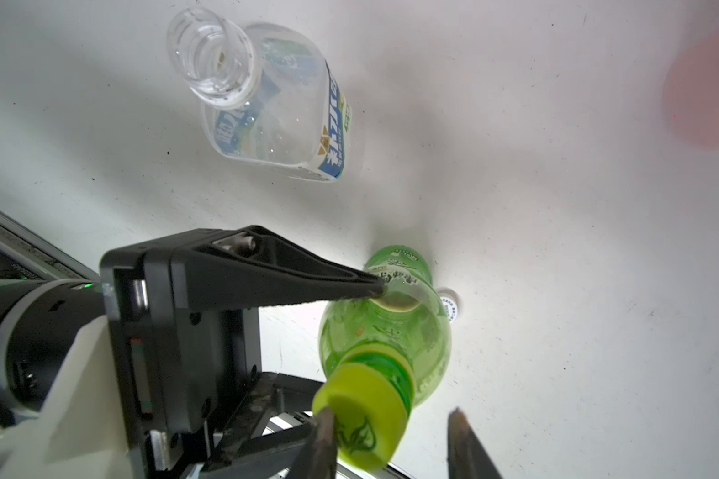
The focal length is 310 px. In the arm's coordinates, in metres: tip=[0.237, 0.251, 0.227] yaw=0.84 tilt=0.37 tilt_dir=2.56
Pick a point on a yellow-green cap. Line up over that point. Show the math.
Yellow-green cap: pixel (365, 403)
Going straight down, the gripper lands at: (390, 429)
Error right in the image: about -0.007 m
Error up in the image: about 0.008 m
Image right, in the arm's axes = (cos(yaw), sin(yaw)) = (cos(0.84), sin(0.84)) = (0.667, 0.745)
Image up, in the arm's axes = (-sin(yaw), cos(yaw)) = (-0.745, 0.667)
Move = error right * image right + error up * image up = -0.007 * (0.667, 0.745) + 0.008 * (-0.745, 0.667) = (-0.011, 0.000) m
Target = tip + move = (0.237, 0.251) + (-0.011, 0.000) = (0.226, 0.251) m
Length of the move = sqrt((-0.011)^2 + 0.000^2) = 0.011 m
Lined up before moving (within 0.02 m)? 0.011 < 0.02, so yes
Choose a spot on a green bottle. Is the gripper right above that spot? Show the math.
Green bottle: pixel (368, 333)
Going straight down, the gripper lands at: (390, 429)
Error right in the image: about -0.011 m
Error up in the image: about 0.014 m
Image right, in the arm's axes = (cos(yaw), sin(yaw)) = (cos(0.84), sin(0.84)) = (0.667, 0.745)
Image up, in the arm's axes = (-sin(yaw), cos(yaw)) = (-0.745, 0.667)
Move = error right * image right + error up * image up = -0.011 * (0.667, 0.745) + 0.014 * (-0.745, 0.667) = (-0.018, 0.001) m
Target = tip + move = (0.237, 0.251) + (-0.018, 0.001) = (0.219, 0.252) m
Length of the move = sqrt((-0.018)^2 + 0.001^2) = 0.018 m
Lined up (within 0.02 m)? 0.018 < 0.02, so yes
